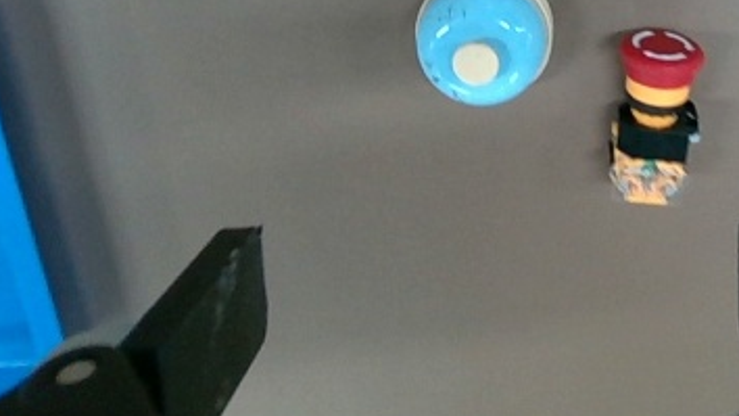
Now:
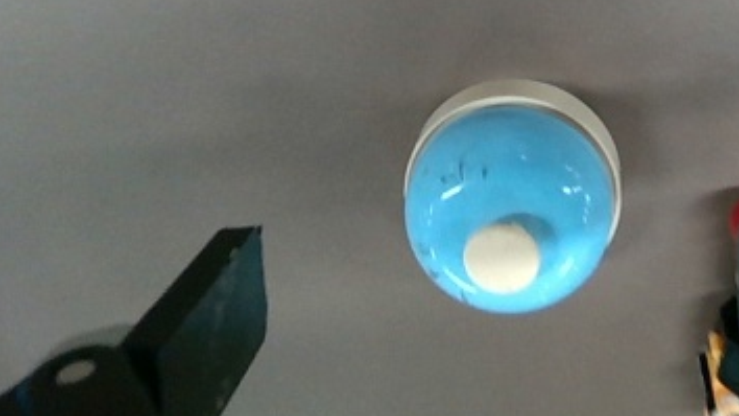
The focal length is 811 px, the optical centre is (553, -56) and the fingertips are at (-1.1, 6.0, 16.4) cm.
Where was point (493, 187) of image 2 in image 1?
[470, 22]
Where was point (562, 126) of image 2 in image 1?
out of view
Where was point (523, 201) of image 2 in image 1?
[489, 31]
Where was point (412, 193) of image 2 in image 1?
[420, 30]
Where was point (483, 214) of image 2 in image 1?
[463, 38]
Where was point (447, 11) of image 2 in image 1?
out of view
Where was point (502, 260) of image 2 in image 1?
[474, 63]
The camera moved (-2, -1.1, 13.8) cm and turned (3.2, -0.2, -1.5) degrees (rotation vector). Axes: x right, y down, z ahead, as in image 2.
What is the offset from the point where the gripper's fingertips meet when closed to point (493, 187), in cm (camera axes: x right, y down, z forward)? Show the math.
Match in image 1: (470, 22)
Lens distortion: small
With the camera's turn undone = (470, 22) rotated by (-3.2, 0.2, 1.5) degrees = (470, 66)
Disparity in y = 66 − 187 = -121 px
Pixels from centre = 66 − (-56) = 122 px
Depth = (focal length × move down − pixels from centre × move ahead) / disparity = (811 × (-1.1) − 122 × 13.8) / (-121) = (-892.1 − 1683.6) / (-121) = -2575.7 / (-121) = 21.3 cm
Right of the camera = (x − centre x) × depth / focal length = (493 − 553) × 21.3 / 811 = -1.6 cm
Down from the camera = (y − centre y) × depth / focal length = (187 − (-56)) × 21.3 / 811 = 6.4 cm
From the fingertips = (right, down, depth) − fingertips = (-1.6, 6.4, 21.3) − (-1.1, 6.0, 16.4) = (-0.5, 0.4, 4.9) cm
Between the fingers? no
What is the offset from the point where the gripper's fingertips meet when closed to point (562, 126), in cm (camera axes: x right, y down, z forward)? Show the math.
Match in image 1: out of view, so can't triangulate
Depth ≈ 22.3 cm
Right of the camera = (x − centre x) × depth / focal length = (562 − 553) × 22.3 / 811 = 0.2 cm
Down from the camera = (y − centre y) × depth / focal length = (126 − (-56)) × 22.3 / 811 = 5.0 cm
From the fingertips = (right, down, depth) − fingertips = (0.2, 5.0, 22.3) − (-1.1, 6.0, 16.4) = (1.3, -1.0, 5.9) cm
Between the fingers? no
